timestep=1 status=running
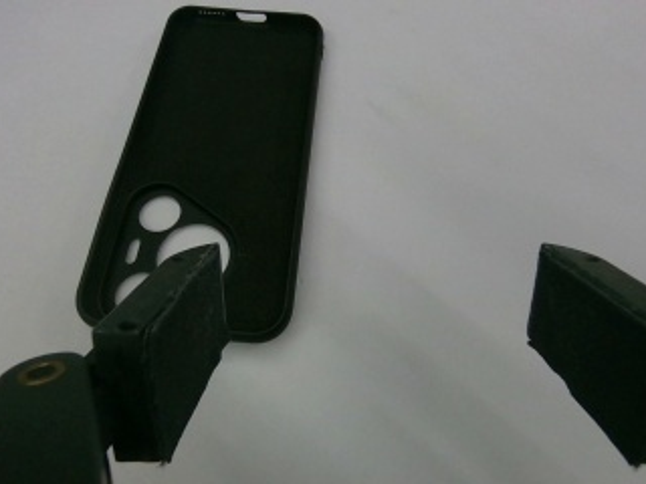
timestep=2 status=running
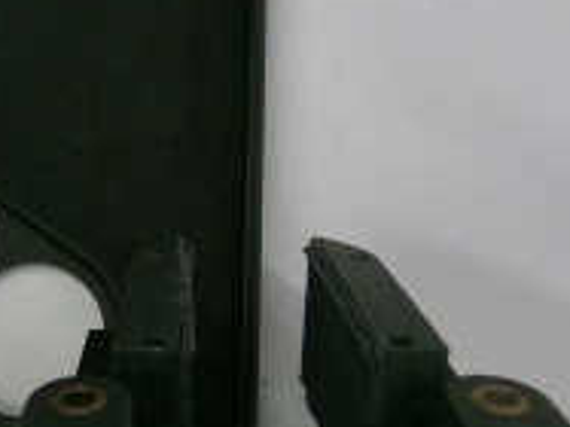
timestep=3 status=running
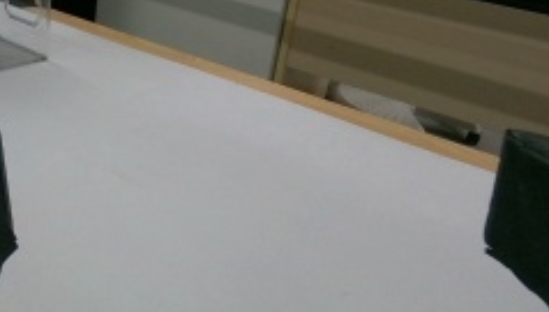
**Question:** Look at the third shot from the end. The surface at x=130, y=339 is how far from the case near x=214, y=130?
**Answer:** About 15.3 centimetres.

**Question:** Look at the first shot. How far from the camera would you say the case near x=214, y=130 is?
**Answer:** About 20.2 centimetres.

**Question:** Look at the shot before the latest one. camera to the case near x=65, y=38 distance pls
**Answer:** About 13.8 centimetres.

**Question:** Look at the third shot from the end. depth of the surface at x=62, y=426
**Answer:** About 5.5 centimetres.

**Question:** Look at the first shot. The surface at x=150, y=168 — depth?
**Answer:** About 19.3 centimetres.

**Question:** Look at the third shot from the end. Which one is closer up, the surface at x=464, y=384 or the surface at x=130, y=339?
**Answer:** The surface at x=130, y=339.

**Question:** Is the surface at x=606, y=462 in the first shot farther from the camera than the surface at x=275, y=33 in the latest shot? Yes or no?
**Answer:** No.

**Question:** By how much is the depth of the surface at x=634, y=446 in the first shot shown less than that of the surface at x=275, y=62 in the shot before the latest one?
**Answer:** 7.1 centimetres.

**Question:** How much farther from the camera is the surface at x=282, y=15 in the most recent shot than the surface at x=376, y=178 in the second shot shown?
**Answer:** 141.0 centimetres.

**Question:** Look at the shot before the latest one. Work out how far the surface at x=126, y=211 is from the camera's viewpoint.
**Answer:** About 12.7 centimetres.

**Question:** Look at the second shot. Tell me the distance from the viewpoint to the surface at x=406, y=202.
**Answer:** About 13.3 centimetres.

